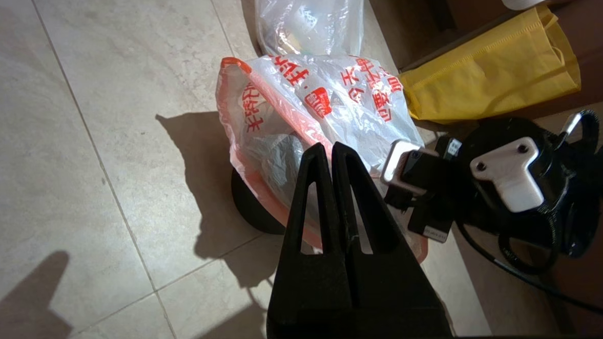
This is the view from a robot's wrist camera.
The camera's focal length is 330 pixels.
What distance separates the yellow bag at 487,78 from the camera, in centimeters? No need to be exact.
81 cm
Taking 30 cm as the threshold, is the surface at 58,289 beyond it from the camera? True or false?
True
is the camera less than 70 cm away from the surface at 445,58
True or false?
False
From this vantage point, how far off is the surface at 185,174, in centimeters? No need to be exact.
59 cm
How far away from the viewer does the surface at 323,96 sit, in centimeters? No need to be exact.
41 cm
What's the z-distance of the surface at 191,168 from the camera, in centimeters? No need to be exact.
60 cm
